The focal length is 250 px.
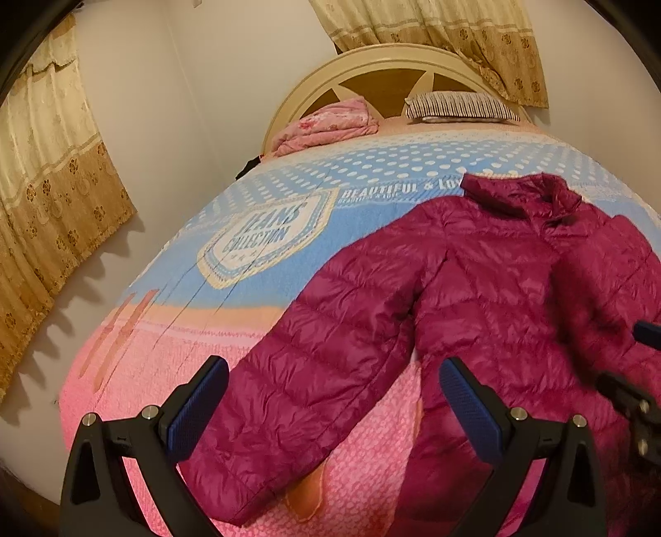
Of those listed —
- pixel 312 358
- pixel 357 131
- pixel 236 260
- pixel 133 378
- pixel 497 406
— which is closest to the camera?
pixel 497 406

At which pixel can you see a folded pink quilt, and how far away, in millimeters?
(331,124), 1110 millimeters

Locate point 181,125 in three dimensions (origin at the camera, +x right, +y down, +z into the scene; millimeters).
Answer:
(-1159, -1222, 1428)

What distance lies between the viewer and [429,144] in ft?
2.439

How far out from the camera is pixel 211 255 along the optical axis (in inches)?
20.51

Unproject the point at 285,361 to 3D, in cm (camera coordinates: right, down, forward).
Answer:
(-4.5, 7.6, 23.8)

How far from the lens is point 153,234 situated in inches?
52.02

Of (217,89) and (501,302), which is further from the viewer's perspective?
(217,89)

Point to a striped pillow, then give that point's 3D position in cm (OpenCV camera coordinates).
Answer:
(459, 108), at (66.4, -92.0, 97.0)

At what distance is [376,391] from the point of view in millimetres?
200

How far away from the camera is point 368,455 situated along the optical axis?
0.533ft

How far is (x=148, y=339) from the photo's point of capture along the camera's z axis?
348mm

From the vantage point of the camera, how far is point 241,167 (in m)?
1.861

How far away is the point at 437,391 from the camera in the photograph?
17.2cm

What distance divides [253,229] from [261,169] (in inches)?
27.42

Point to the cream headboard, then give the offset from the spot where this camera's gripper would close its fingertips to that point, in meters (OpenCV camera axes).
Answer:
[372,70], offset (0.251, -1.363, 1.027)

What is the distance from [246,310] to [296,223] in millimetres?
231

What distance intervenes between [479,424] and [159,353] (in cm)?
40.6

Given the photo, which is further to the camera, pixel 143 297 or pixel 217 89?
pixel 217 89

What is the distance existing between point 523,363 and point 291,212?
20.53 inches

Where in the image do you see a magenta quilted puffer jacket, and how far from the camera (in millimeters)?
(488,289), 213 millimeters
